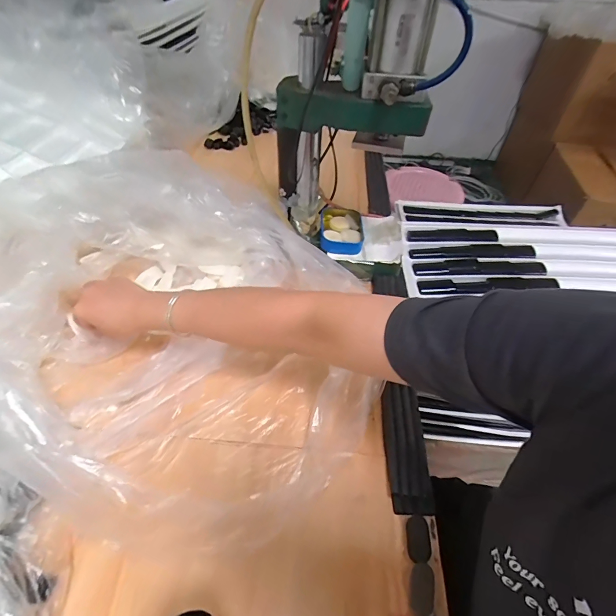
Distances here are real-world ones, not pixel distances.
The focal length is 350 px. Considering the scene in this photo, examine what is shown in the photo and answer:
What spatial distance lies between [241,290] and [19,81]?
2.238ft

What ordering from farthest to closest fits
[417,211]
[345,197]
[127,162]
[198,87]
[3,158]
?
1. [417,211]
2. [198,87]
3. [345,197]
4. [3,158]
5. [127,162]

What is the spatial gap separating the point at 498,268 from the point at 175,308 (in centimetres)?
56.7

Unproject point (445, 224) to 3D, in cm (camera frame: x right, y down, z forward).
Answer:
(28.2, -17.0, 72.2)

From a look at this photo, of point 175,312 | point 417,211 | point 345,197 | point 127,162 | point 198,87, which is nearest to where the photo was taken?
point 175,312

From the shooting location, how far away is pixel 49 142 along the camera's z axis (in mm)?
608

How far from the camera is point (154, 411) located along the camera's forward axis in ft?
1.369

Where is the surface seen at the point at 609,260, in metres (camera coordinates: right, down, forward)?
(0.609, -0.095, 0.710)

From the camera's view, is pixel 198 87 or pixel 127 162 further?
pixel 198 87

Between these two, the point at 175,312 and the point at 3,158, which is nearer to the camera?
the point at 175,312

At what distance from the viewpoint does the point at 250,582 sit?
312 mm

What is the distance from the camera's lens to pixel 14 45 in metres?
0.618

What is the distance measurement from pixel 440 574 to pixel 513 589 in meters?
0.092

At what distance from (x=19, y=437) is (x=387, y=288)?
0.495 metres

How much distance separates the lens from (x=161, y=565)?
311 mm

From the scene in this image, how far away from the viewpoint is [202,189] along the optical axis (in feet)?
1.514

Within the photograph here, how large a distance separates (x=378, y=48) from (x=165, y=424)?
1.570 ft

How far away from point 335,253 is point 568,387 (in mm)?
408

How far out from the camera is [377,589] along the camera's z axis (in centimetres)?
31.6

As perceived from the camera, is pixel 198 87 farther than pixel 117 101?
Yes

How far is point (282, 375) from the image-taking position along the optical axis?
445 mm

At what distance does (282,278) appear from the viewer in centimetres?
53.3

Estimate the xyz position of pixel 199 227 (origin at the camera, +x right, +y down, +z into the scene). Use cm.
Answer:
(-14.9, -11.1, 48.4)
